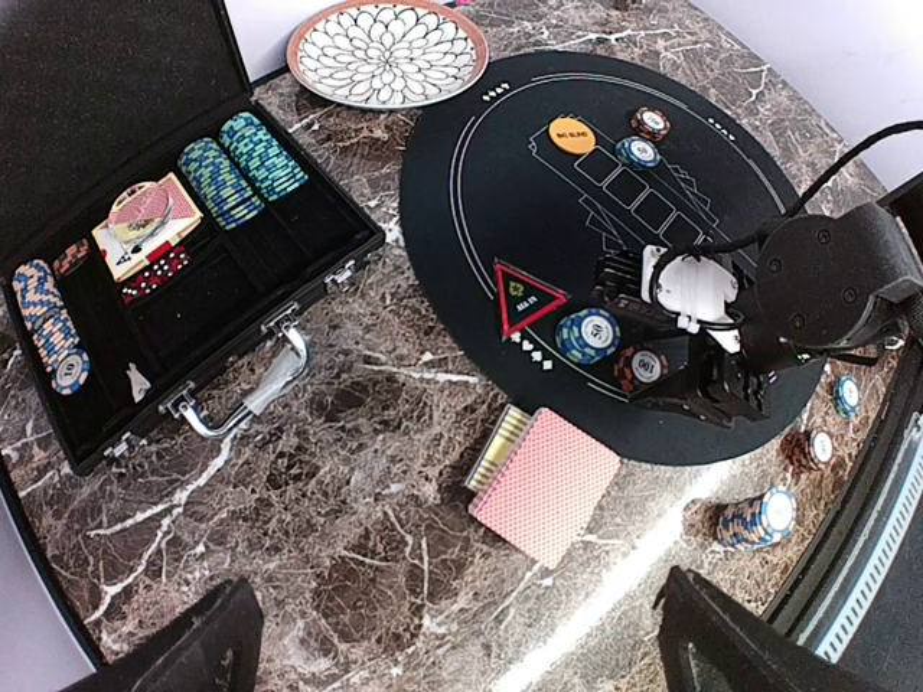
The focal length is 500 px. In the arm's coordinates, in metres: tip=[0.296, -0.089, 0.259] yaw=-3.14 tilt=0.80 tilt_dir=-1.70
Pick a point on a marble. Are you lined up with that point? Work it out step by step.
Marble: pixel (635, 562)
Spot straight below the gripper: (411, 555)
Offset right in the image ≈ 0.167 m
Offset up in the image ≈ -0.016 m
Image right, in the arm's axes = (cos(yaw), sin(yaw)) = (cos(-3.14), sin(-3.14)) = (-1.000, -0.002)
Image up, in the arm's axes = (-sin(yaw), cos(yaw)) = (0.002, -1.000)
Move = offset right × image right + offset up × image up = 0.167 × (-1.000, -0.002) + (-0.016) × (0.002, -1.000) = (-0.167, 0.016) m
New position = tip + move = (0.296, -0.089) + (-0.167, 0.016) = (0.129, -0.073) m
Length of the move = √((-0.167)² + 0.016²) = 0.168 m
Lined up (within 0.02 m)? 0.168 ≥ 0.02, so no
